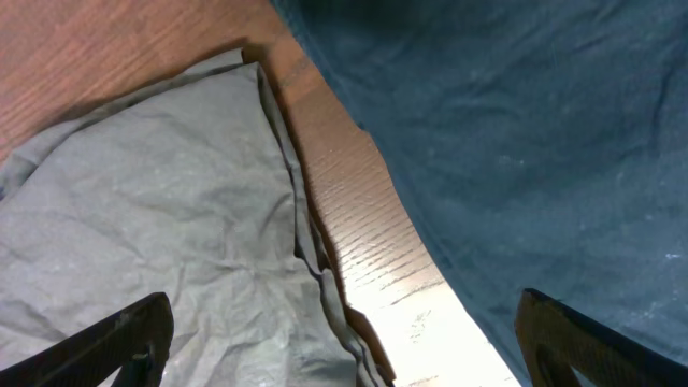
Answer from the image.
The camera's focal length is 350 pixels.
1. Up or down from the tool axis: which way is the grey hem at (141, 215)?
Down.
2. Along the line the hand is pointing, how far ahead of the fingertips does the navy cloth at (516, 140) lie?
Approximately 5.8 inches.
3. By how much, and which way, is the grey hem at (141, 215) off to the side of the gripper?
6.1 inches to the left.
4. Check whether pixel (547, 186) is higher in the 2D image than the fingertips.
Yes.
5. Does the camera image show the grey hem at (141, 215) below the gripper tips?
No.
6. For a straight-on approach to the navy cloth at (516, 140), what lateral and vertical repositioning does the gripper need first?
4.4 inches to the right, 0.3 inches up.
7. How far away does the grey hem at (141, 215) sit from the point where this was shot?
Approximately 10.6 inches.
